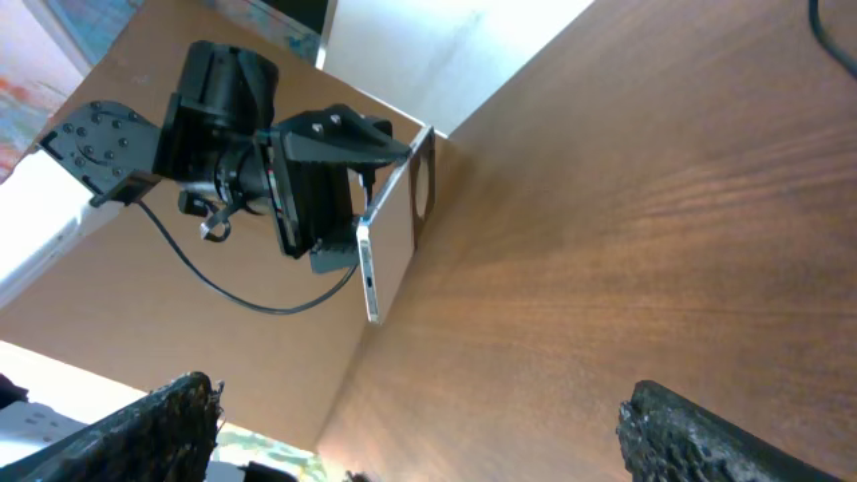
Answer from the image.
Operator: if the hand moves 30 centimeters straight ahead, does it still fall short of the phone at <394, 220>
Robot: no
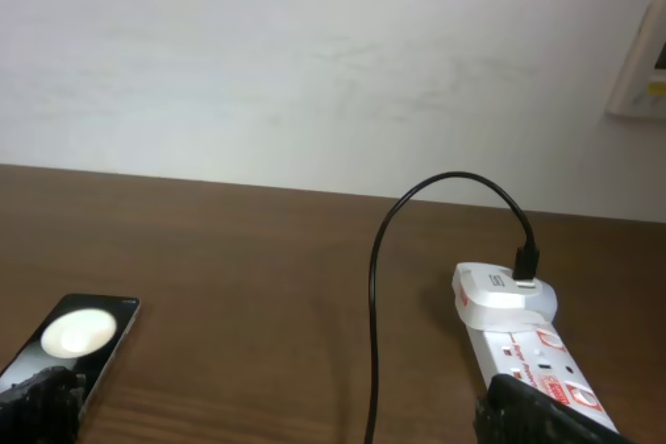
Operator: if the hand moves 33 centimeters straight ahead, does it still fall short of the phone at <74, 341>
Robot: no
